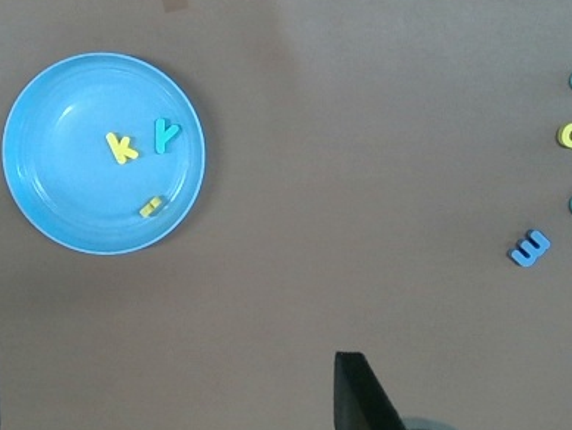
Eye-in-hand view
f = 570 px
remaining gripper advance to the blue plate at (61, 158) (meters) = 0.410
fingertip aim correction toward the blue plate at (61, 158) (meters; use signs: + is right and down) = (-0.134, -0.017)
